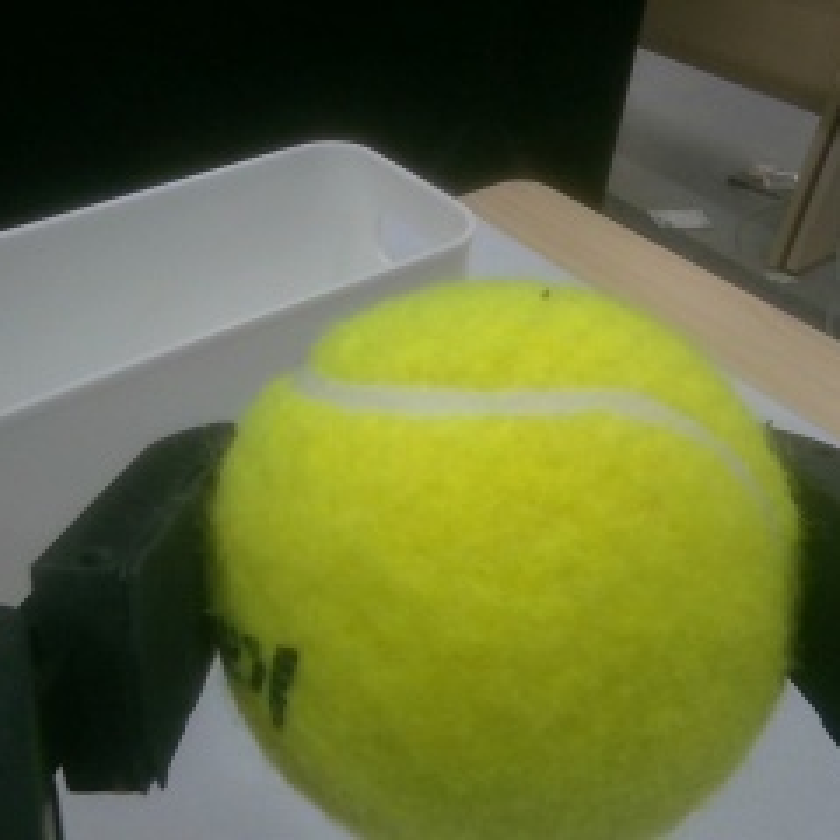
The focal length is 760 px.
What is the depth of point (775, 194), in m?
1.908
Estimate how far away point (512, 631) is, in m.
0.068
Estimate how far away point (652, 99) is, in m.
2.379
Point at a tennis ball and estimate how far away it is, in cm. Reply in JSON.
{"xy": [505, 551], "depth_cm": 6.8}
